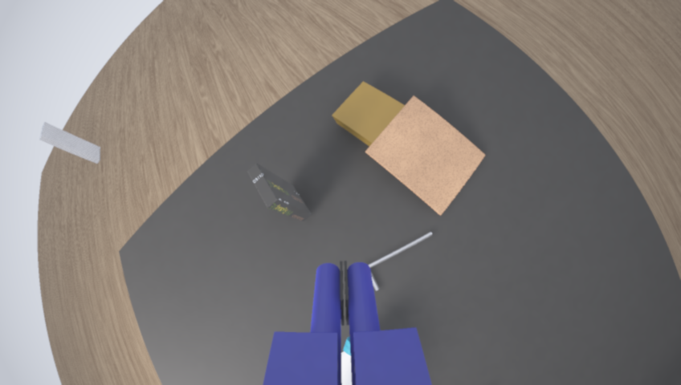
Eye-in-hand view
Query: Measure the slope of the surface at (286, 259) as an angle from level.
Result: 0 deg
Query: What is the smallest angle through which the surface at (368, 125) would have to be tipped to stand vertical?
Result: 90 deg
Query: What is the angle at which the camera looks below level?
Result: 68 deg
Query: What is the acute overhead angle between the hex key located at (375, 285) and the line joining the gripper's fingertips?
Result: 24 deg
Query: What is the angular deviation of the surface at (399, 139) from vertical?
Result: 76 deg
